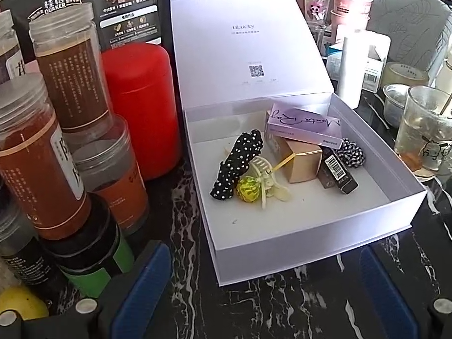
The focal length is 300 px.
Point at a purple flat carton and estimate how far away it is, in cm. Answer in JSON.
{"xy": [305, 126], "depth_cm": 34.6}
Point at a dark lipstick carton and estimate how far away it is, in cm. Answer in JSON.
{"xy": [338, 170], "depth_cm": 33.7}
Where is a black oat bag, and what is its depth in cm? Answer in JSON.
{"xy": [102, 4], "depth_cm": 30.7}
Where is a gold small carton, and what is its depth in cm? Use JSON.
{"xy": [299, 163], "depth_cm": 34.0}
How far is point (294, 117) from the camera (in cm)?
35.5
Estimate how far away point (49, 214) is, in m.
0.177
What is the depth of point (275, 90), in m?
0.412
